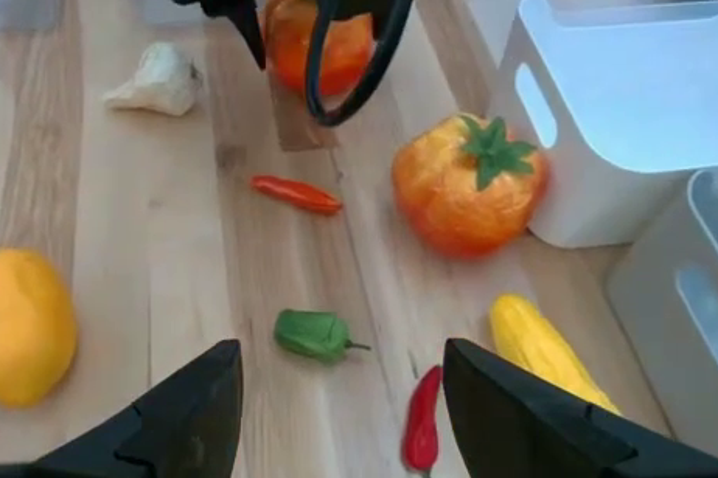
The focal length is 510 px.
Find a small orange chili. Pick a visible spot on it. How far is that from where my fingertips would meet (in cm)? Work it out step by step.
Where the fingertips would meet: at (346, 363), depth ≈ 10.9 cm
Small orange chili: at (296, 191), depth ≈ 30.9 cm
Forward = object depth - fingertip depth = 30.9 - 10.9 = 20.0 cm
Right of the fingertips ≈ -1.1 cm
Down from the fingertips ≈ -7.1 cm
Straight-line distance = √(forward² + right² + down²) = √(20.0² + (-1.1)² + (-7.1)²) = 21.3 cm
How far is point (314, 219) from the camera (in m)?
0.31
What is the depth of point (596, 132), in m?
0.35
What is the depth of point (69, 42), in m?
0.38
